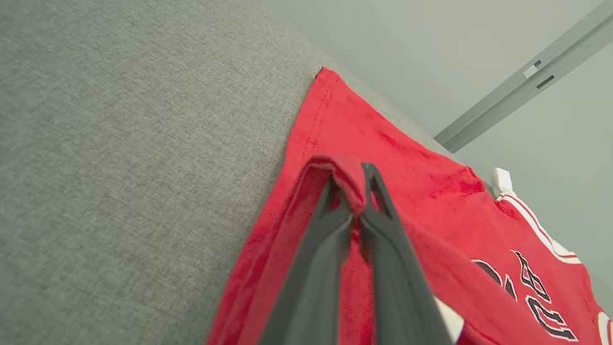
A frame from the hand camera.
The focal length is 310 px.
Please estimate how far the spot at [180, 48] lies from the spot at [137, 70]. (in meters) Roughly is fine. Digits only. 0.04
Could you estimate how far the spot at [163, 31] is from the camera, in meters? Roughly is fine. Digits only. 0.19
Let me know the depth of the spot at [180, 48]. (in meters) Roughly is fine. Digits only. 0.19
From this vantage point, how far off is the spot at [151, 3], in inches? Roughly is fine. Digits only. 8
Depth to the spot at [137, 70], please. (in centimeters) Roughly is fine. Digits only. 17
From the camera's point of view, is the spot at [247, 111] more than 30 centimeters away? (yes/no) No
